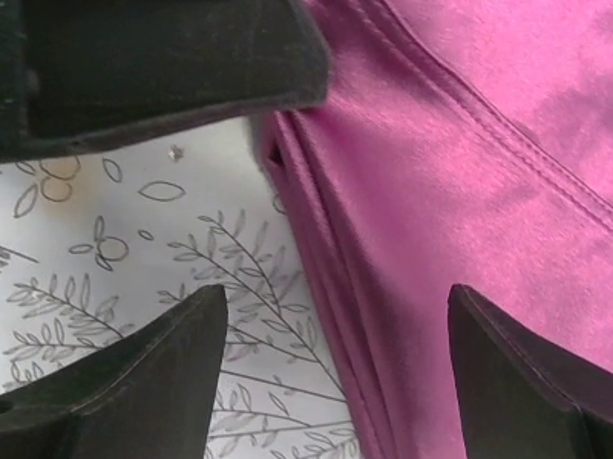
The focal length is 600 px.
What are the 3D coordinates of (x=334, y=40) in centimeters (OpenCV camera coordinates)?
(0.7, -4.8, 15.2)

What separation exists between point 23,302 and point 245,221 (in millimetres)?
58

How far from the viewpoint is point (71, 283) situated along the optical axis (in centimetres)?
15.2

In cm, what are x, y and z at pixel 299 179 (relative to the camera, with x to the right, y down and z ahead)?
(-0.2, -1.3, 15.7)

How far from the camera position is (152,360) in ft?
0.318

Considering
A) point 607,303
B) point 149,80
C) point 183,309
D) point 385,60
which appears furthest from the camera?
point 607,303

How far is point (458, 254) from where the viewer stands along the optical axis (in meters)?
0.176

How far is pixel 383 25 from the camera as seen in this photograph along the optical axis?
15.0 centimetres

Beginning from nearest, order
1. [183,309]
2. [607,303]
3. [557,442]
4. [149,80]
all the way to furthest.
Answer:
[557,442], [149,80], [183,309], [607,303]

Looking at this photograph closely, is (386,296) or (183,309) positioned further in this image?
(386,296)

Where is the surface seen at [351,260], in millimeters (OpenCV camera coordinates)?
(12, 8, 160)

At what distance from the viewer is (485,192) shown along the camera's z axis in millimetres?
175

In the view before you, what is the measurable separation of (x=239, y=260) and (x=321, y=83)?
0.054 m

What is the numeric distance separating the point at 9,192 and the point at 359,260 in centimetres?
8.7

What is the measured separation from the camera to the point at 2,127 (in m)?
0.073

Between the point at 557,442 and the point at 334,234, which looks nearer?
the point at 557,442

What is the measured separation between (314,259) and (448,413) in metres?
0.063

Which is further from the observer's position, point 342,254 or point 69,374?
point 342,254

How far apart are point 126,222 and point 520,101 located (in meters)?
0.115

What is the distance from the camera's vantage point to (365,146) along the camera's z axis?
0.159m

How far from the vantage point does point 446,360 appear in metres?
0.174

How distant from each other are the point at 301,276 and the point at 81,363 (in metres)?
0.079

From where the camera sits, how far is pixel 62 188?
0.148 meters
